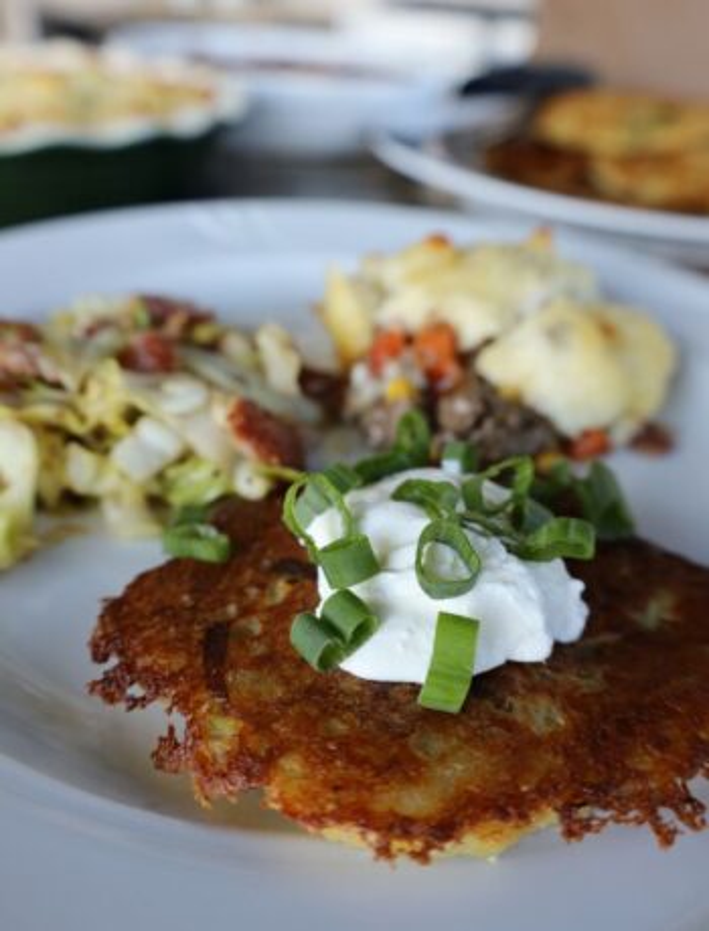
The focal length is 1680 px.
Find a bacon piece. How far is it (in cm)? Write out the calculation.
Position in the image: (264, 434)
Edge pixels: (229, 409), (302, 462)
Span in pixels = √((302 − 229)² + (462 − 409)²) = 90 px
Actual span ≈ 2.0 cm
Distance from the camera = focal length × actual span ÷ span in pixels = 1680 × 2.0 ÷ 90 = 37.3 cm
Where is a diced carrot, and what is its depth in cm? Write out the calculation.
Position in the image: (438, 353)
Edge pixels: (432, 324), (444, 381)
Span in pixels = √((444 − 432)² + (381 − 324)²) = 58 px
Actual span ≈ 1.4 cm
Distance from the camera = focal length × actual span ÷ span in pixels = 1680 × 1.4 ÷ 58 = 40.6 cm
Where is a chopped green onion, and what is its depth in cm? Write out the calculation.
Position in the image: (450, 662)
Edge pixels: (440, 709), (460, 616)
Span in pixels = √((460 − 440)² + (709 − 616)²) = 95 px
Actual span ≈ 1.6 cm
Distance from the camera = focal length × actual span ÷ span in pixels = 1680 × 1.6 ÷ 95 = 28.3 cm
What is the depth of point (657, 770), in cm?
28.5
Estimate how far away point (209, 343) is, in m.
0.401
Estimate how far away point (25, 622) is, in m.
0.329
